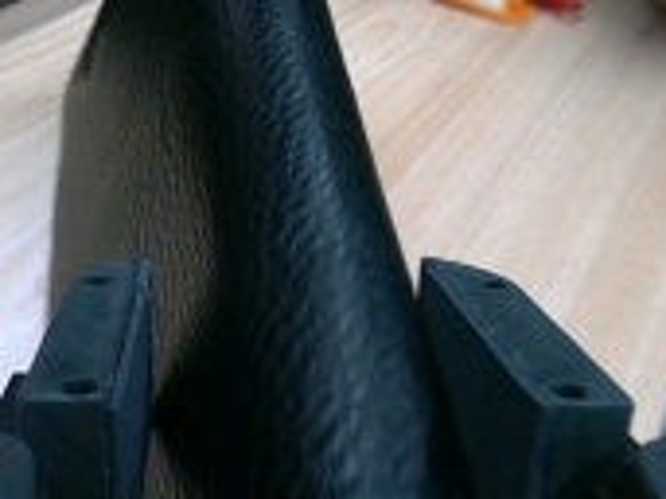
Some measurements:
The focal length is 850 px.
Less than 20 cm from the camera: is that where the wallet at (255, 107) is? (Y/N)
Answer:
Y.
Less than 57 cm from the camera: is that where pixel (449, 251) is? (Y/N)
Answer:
Y.
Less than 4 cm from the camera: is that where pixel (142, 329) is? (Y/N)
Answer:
N.
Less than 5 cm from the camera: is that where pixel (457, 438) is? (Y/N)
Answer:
N.
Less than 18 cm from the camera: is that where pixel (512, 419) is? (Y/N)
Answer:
Y.
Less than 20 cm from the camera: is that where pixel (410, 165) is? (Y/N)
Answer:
N.
